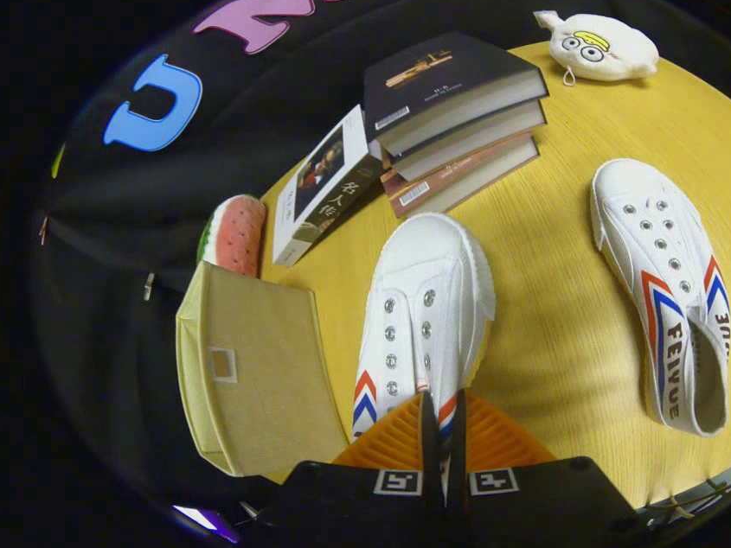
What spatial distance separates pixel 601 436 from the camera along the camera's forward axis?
0.13 meters

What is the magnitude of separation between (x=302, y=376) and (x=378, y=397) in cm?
20.8

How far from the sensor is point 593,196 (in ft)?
0.55

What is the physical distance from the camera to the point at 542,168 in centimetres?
23.7

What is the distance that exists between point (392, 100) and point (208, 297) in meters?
0.31

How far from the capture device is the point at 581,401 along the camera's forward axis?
158mm

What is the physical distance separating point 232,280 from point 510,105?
0.36m

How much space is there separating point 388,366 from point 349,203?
28.2 cm

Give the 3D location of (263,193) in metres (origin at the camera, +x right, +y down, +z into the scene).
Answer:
(-0.348, -0.294, 0.856)

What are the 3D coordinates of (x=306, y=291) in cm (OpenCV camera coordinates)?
(-9.1, 2.9, 42.5)

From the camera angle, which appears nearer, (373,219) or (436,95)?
(436,95)

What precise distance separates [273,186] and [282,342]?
57.1 centimetres

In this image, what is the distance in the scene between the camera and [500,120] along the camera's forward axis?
0.21 m

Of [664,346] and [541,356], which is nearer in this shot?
[664,346]

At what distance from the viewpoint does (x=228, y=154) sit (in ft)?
2.28

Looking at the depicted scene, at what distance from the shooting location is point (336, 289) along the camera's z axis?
1.328 ft

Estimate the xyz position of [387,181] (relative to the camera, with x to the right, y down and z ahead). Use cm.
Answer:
(2.2, -12.7, 32.7)

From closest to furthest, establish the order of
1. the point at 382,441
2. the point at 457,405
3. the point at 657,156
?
the point at 382,441, the point at 457,405, the point at 657,156

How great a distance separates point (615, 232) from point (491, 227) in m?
0.13

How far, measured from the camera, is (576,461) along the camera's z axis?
4.9 cm

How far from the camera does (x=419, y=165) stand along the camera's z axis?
270 millimetres

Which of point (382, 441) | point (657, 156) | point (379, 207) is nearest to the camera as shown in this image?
point (382, 441)

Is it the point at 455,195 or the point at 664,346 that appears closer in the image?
the point at 664,346
